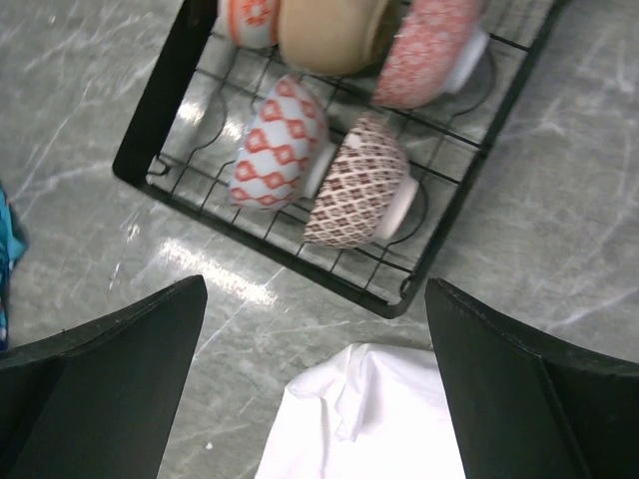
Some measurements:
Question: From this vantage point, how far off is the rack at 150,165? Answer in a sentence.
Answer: It's about 415mm away.

